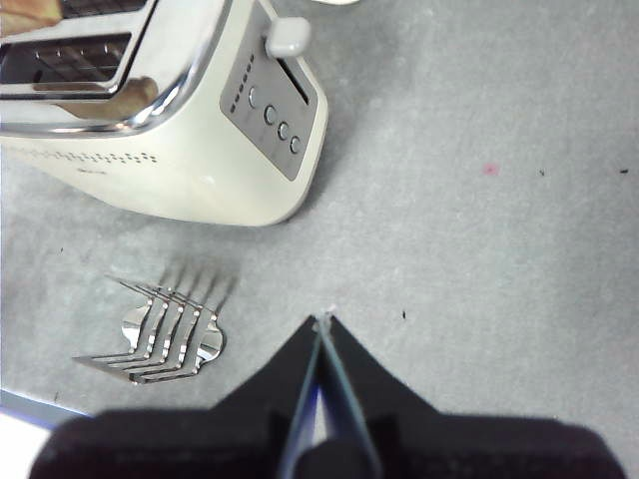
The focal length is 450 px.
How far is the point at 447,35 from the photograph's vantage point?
412 mm

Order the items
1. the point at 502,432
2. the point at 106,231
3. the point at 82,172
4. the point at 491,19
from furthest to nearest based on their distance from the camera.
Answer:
the point at 106,231 → the point at 491,19 → the point at 82,172 → the point at 502,432

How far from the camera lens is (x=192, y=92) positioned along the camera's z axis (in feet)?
0.833

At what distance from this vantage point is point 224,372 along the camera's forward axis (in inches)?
15.30

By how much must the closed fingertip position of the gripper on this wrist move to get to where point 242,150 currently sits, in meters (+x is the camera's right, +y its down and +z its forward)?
(-0.057, -0.085, 0.169)

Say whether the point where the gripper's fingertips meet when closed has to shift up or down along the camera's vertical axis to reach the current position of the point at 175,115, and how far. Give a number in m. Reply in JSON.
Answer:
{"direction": "up", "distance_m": 0.095}

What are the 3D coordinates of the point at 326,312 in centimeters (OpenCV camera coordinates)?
(0.0, 6.2, 37.2)

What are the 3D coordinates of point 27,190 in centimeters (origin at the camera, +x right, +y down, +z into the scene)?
(-37.2, -5.9, 56.1)

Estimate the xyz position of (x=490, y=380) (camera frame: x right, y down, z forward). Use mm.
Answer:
(113, 99, 314)

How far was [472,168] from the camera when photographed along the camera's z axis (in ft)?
1.196

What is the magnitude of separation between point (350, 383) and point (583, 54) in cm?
38.0

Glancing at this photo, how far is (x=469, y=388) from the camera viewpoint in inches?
12.47

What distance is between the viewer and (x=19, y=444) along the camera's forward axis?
1.463 feet

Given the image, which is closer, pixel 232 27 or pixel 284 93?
pixel 232 27

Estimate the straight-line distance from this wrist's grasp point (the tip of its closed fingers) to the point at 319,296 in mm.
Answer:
246

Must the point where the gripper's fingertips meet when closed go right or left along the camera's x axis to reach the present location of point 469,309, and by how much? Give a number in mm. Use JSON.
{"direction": "right", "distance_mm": 105}

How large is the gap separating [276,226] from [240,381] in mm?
139

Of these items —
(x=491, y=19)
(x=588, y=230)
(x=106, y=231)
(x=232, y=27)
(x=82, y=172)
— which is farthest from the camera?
(x=106, y=231)

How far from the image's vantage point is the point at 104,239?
48.7cm

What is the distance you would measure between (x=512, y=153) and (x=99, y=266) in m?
0.417

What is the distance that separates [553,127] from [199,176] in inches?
10.63

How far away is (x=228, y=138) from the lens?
288 millimetres

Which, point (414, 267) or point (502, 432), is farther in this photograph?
point (414, 267)

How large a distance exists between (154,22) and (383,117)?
207 mm

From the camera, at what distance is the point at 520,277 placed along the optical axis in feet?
1.071

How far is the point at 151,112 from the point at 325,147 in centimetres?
19.6

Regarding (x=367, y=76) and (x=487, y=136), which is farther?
(x=367, y=76)
